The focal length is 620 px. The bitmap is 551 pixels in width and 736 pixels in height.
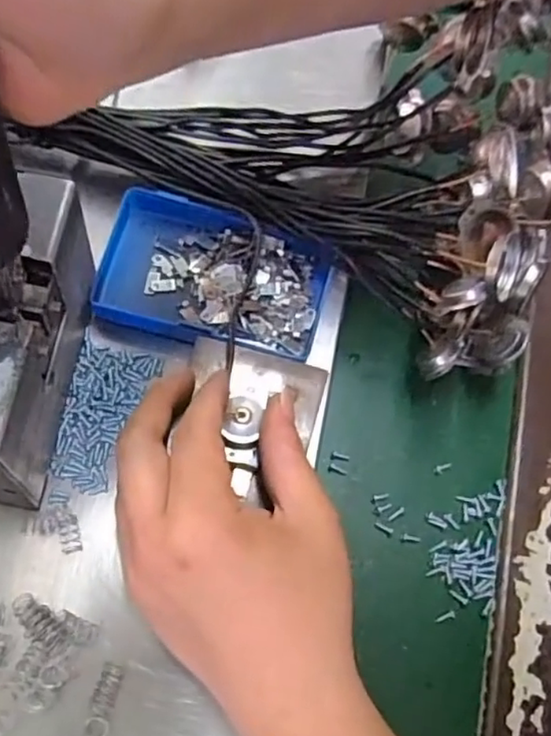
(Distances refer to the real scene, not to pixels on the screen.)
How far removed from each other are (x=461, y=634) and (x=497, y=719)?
0.139 ft

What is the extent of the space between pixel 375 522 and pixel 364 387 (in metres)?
0.076

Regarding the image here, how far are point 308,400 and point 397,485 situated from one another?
0.077 m

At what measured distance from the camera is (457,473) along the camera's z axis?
0.341m

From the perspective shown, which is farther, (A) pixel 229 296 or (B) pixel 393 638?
(A) pixel 229 296

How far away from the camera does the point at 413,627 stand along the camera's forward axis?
0.996 ft

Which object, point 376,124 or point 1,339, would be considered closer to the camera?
point 1,339

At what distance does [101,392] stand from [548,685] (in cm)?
26.1

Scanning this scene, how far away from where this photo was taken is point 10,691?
0.241 meters

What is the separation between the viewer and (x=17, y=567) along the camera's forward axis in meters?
0.266

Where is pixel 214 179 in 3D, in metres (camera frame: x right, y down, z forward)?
(-0.034, -0.091, 0.343)

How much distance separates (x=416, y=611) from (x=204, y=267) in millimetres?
208

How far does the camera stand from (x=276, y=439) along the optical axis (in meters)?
0.262

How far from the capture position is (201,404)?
0.836 ft

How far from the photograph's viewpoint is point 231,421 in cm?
26.7

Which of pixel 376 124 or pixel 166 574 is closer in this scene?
pixel 166 574

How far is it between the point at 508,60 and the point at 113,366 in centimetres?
24.4

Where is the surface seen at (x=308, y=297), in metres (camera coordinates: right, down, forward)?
(0.014, -0.032, 0.344)

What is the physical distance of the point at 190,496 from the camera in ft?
0.718

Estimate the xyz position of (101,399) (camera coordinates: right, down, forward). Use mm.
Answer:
(-87, 17, 304)

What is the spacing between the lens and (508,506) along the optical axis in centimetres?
33.7

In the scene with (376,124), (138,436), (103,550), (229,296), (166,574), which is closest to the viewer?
(166,574)

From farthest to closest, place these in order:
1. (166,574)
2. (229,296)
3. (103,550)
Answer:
(229,296), (103,550), (166,574)
